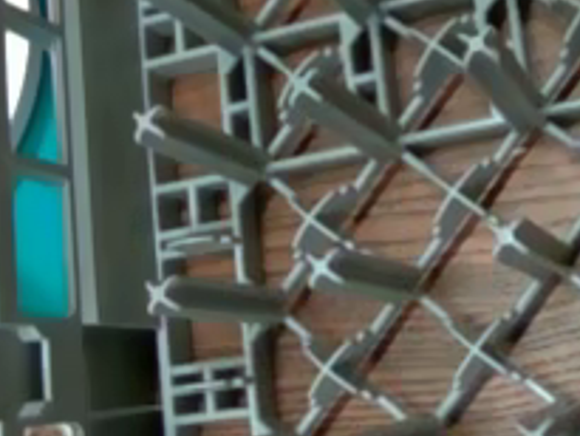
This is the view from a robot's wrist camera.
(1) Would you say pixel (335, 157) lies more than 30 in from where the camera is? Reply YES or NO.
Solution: NO
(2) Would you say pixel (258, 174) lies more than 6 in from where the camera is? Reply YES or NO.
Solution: YES
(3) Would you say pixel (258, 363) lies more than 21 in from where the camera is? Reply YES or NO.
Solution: NO
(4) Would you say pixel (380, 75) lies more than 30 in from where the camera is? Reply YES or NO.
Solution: NO
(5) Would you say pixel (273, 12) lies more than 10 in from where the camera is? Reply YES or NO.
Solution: YES
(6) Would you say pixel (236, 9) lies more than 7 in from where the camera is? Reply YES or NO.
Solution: YES
